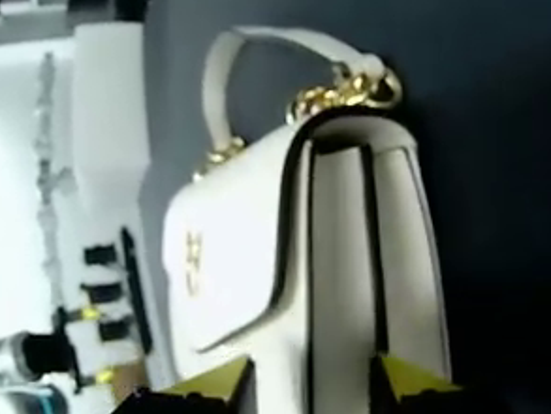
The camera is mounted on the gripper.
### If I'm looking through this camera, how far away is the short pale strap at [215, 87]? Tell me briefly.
The short pale strap at [215, 87] sits 0.29m from the camera.

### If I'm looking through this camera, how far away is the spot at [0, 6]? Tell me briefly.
The spot at [0, 6] sits 2.52m from the camera.

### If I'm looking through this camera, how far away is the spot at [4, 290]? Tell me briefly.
The spot at [4, 290] sits 2.47m from the camera.

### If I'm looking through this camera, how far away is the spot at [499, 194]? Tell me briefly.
The spot at [499, 194] sits 0.10m from the camera.

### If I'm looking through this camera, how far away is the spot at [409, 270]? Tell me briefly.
The spot at [409, 270] sits 0.12m from the camera.

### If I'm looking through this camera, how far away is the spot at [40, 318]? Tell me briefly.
The spot at [40, 318] sits 2.54m from the camera.

